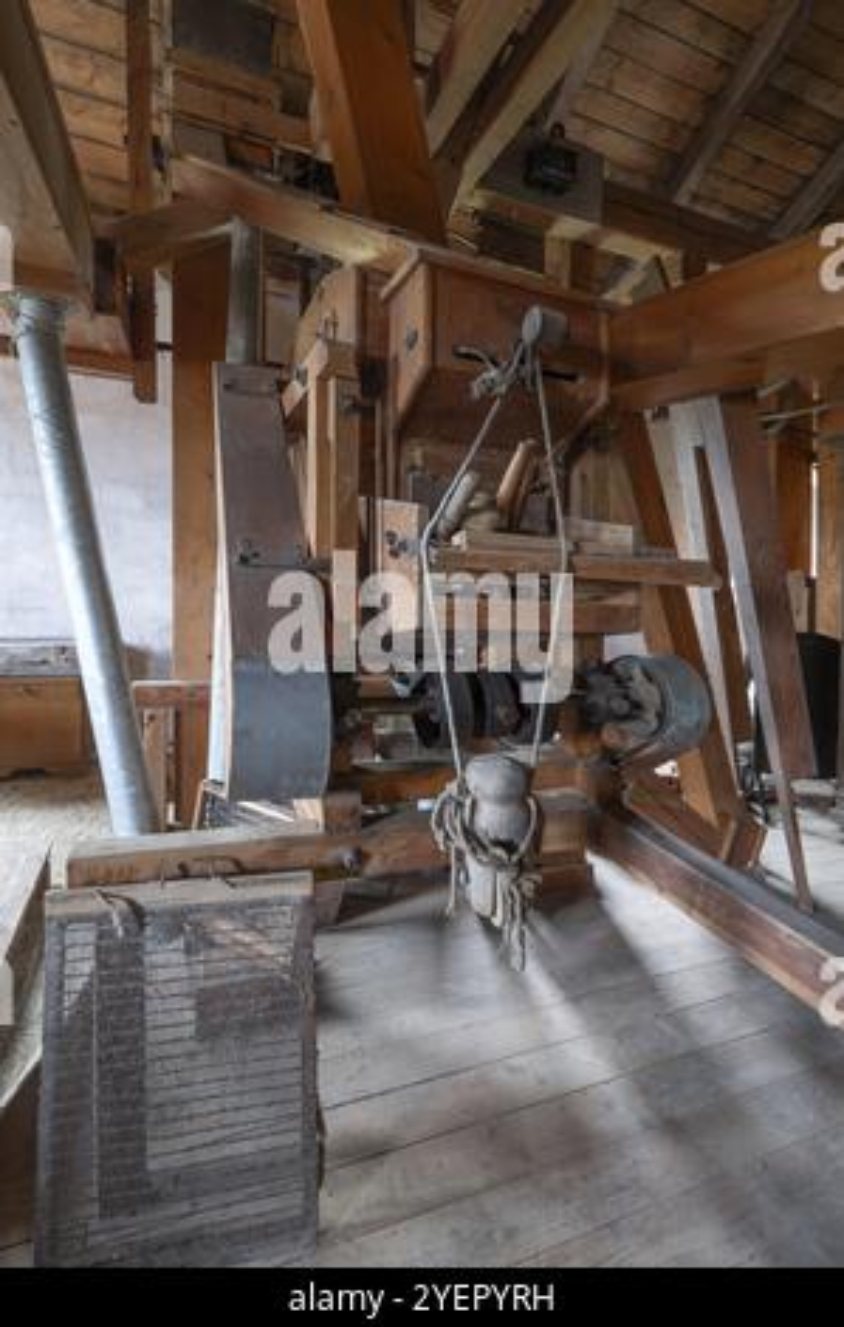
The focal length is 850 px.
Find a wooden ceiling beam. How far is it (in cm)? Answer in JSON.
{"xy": [630, 224], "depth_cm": 308.8}
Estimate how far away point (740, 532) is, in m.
2.285
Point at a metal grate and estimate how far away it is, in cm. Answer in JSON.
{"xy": [179, 1077], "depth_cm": 148.0}
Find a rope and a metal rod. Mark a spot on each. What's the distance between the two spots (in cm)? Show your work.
Rope: at (455, 794), depth ≈ 156.6 cm
Metal rod: at (86, 566), depth ≈ 244.2 cm
Gap across the image ≈ 114.8 cm
Depth gap = 244.2 − 156.6 = 87.6 cm
Straight-line distance = √(gap across the image² + depth gap²) = √(114.8² + 87.6²) = 144.4 cm
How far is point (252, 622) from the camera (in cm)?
186.2
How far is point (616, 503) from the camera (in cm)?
260.9
